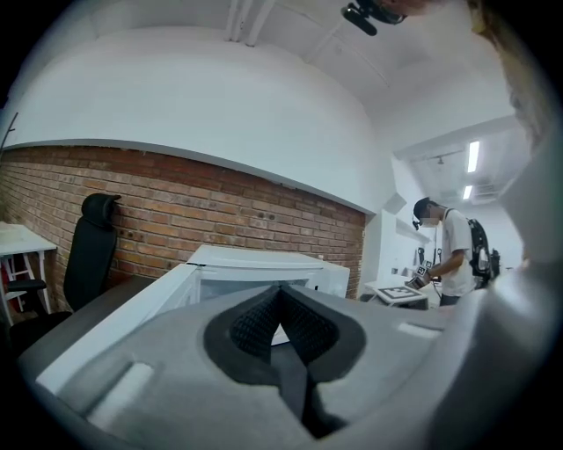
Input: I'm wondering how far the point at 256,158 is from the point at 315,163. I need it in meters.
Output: Somewhere around 0.413 m.
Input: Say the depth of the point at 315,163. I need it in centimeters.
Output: Depth: 85.3 cm.
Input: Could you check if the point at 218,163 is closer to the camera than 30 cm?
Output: Nope
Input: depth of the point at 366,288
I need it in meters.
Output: The camera is 0.933 m from the point at 366,288.
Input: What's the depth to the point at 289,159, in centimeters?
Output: 76.7 cm or so.
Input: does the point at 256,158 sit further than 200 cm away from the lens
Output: Nope
